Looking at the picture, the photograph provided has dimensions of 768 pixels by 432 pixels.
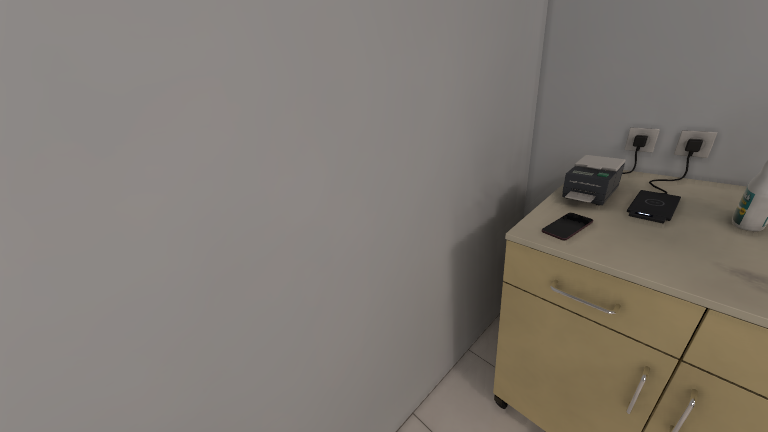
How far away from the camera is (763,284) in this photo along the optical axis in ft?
1.985

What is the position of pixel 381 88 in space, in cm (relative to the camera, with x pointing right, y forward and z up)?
(-0.6, 71.1, 30.4)

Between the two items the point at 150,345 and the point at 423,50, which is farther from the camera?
the point at 423,50

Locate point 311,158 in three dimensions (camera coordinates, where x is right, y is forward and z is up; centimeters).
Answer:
(-15.5, 63.6, 12.3)

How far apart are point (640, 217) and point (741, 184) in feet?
1.428

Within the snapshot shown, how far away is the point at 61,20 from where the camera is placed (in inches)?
14.13

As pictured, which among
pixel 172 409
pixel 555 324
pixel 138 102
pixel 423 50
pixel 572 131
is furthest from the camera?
pixel 572 131

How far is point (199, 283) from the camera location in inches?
21.65

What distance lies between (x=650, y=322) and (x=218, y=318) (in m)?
0.949

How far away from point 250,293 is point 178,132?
1.103ft

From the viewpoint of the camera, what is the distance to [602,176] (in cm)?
91.9

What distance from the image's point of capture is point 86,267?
1.431 ft

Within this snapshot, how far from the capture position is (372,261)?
0.857 metres

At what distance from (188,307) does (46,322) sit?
17.4cm

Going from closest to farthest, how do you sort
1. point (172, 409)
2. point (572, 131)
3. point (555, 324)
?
point (172, 409), point (555, 324), point (572, 131)

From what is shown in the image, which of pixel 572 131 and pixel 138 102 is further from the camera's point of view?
pixel 572 131

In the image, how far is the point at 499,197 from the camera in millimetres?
1308

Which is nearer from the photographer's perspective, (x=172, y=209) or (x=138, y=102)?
(x=138, y=102)

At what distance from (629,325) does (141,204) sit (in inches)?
41.17

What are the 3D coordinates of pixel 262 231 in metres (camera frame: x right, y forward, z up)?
(-0.247, 0.606, -0.032)

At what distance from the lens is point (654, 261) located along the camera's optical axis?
700mm

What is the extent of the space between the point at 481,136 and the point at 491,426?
3.808 ft

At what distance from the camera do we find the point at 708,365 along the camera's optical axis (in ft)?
2.086
